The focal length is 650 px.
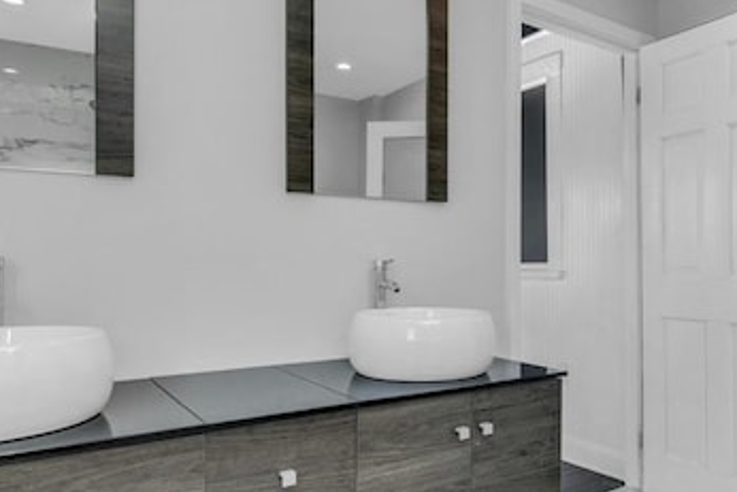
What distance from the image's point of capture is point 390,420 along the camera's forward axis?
159 cm

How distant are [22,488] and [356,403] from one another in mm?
645

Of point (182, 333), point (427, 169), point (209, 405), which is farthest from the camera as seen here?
point (427, 169)

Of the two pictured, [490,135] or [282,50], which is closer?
[282,50]

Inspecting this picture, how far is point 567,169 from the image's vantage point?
11.2ft

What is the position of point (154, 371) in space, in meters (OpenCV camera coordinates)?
(-0.55, 0.34, 1.83)

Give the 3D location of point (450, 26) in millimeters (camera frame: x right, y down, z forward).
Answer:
(306, -792, 2350)

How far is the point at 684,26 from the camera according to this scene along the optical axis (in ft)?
9.60

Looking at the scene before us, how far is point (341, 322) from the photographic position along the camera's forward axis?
2.10m

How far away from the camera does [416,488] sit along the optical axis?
162 centimetres

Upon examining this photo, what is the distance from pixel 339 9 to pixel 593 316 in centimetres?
202

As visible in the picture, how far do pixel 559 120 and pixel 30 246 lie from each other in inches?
104

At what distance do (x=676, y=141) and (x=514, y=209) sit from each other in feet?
3.02

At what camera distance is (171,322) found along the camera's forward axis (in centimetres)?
186

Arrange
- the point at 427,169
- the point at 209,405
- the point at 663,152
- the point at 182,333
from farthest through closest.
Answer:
1. the point at 663,152
2. the point at 427,169
3. the point at 182,333
4. the point at 209,405

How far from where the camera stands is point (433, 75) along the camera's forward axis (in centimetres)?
230

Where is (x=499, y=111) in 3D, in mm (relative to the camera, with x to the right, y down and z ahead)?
(510, -515, 2456)

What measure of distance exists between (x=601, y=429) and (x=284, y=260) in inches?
82.8

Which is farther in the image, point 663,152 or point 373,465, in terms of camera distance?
point 663,152

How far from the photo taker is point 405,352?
173cm

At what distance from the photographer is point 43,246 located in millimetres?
1722

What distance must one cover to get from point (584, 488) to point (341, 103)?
2190 mm
